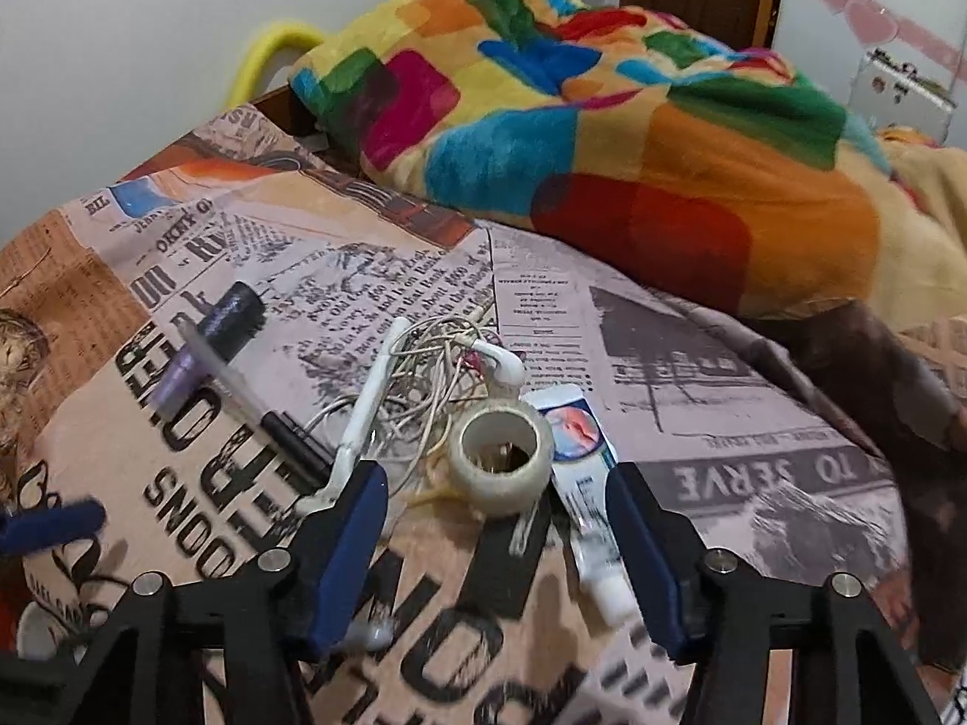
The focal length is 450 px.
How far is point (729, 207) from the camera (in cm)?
26.6
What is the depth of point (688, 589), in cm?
6.9
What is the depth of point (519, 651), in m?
0.140
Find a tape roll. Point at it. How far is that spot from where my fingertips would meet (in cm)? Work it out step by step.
Where the fingertips would meet: at (496, 486), depth ~ 12.9 cm
Tape roll: at (491, 426), depth ~ 16.5 cm
Ahead = object depth - fingertip depth = 16.5 - 12.9 = 3.6 cm
Right of the fingertips ~ -0.2 cm
Down from the fingertips ~ -1.3 cm
Straight-line distance = sqrt(ahead**2 + right**2 + down**2) = sqrt(3.6**2 + (-0.2)**2 + (-1.3)**2) = 3.8 cm
